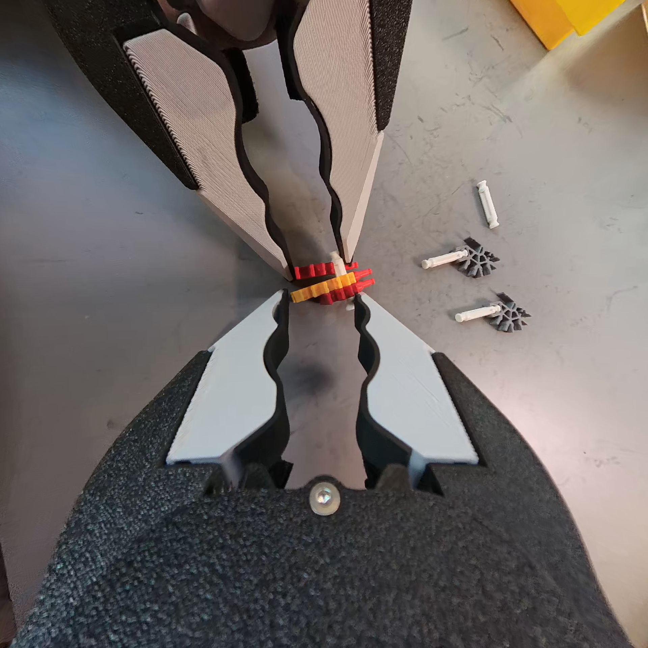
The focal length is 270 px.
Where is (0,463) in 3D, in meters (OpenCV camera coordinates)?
(-0.144, 0.062, 0.121)

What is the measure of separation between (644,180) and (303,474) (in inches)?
14.85

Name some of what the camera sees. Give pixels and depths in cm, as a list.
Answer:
- yellow box [571, 15]: 19.1 cm

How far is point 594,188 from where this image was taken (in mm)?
227

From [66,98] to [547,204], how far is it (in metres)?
0.315

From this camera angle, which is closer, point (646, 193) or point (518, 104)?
point (518, 104)

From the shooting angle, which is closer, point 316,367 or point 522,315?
point 316,367

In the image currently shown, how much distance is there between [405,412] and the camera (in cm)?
7.3

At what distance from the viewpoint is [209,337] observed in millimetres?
147

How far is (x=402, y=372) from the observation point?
8.6 centimetres

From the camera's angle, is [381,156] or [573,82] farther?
[573,82]

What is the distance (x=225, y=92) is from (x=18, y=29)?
147mm

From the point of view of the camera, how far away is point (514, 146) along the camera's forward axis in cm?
20.9

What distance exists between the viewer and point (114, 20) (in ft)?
0.236

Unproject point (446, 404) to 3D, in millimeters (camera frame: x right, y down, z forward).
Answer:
(34, 22, 76)

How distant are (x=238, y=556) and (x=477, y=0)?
1.168 ft

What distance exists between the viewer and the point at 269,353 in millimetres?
96

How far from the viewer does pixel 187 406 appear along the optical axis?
0.244ft
